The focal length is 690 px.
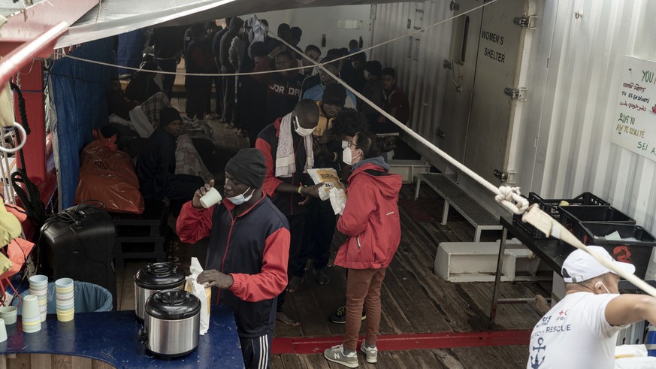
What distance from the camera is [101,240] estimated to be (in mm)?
5176

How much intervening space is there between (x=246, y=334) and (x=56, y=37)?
2.01 meters

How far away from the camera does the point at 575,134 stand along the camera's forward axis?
19.1 ft

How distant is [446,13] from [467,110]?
160 centimetres

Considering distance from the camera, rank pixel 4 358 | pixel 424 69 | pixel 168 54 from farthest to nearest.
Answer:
pixel 168 54 → pixel 424 69 → pixel 4 358

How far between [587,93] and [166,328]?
157 inches

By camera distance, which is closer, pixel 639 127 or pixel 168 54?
pixel 639 127

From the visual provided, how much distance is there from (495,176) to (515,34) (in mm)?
1466

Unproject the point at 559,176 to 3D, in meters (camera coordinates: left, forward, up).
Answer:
(-2.06, 6.09, 0.07)

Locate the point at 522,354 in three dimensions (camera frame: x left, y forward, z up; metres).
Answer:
(-1.55, 5.47, -1.36)

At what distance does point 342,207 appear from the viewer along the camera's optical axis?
5344 millimetres

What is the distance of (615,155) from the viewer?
5.26 m

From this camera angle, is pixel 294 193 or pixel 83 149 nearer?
pixel 294 193

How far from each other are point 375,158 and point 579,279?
1942mm

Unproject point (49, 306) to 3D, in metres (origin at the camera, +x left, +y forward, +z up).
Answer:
(1.75, 4.30, -0.76)

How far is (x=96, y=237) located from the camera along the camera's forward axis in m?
5.16

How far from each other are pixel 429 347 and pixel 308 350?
977 mm

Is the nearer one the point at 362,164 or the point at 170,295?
the point at 170,295

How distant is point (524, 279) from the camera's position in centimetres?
677

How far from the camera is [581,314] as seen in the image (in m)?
3.12

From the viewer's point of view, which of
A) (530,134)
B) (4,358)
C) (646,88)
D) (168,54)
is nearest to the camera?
(4,358)

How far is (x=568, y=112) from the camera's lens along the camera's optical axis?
19.4ft

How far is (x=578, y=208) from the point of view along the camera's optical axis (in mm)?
5238
